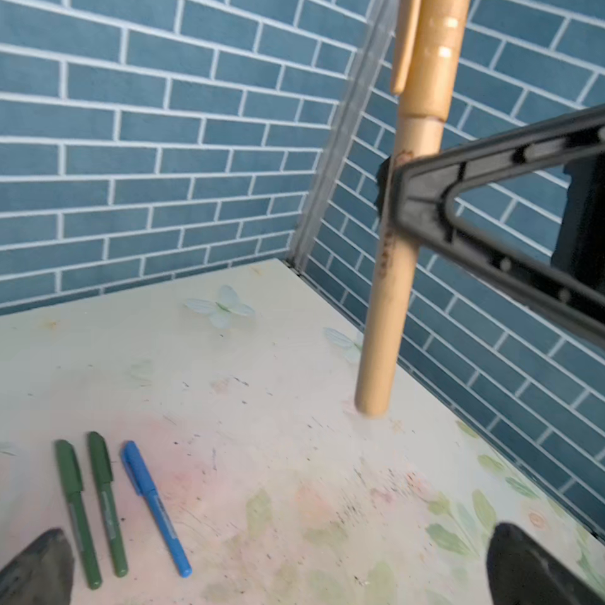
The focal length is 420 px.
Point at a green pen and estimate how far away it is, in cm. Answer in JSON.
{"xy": [101, 467], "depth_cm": 42.4}
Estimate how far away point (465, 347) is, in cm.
71.4
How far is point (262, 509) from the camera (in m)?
0.452
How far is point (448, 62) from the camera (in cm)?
9.5
